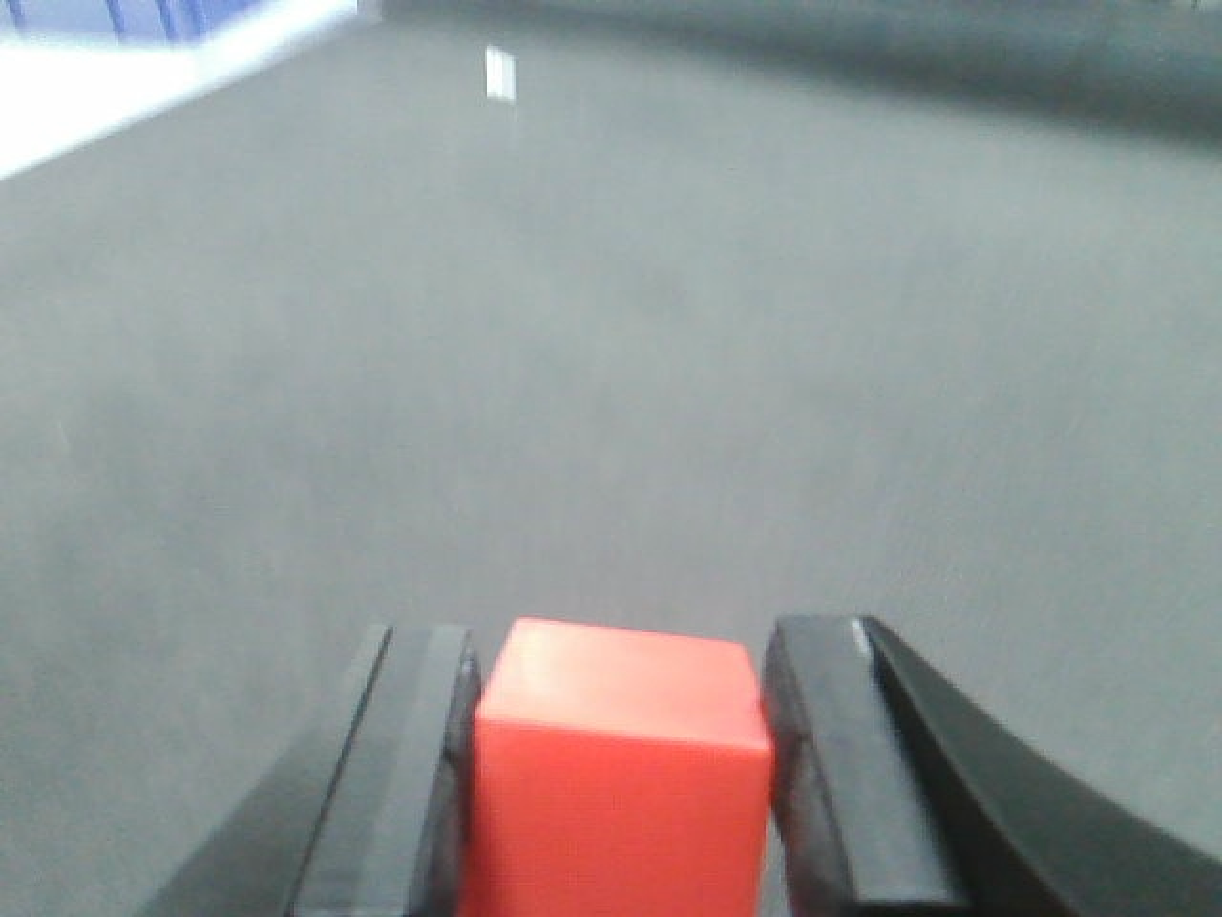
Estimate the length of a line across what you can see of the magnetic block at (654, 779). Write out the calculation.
Actual span ≈ 3.1 cm
Endpoints: (474, 765), (769, 789)
Apparent span = √((769 − 474)² + (789 − 765)²) = 296 px
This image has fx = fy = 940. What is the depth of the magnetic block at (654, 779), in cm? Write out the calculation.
Depth = focal length × actual span / apparent span = 940 × 3.1 / 296 = 9.8 cm
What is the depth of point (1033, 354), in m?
0.552
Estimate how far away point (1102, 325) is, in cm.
57.5
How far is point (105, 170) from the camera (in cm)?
76.2
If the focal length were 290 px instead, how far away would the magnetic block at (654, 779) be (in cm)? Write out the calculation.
Depth = focal length × actual span / apparent span = 290 × 3.1 / 296 = 3.0 cm
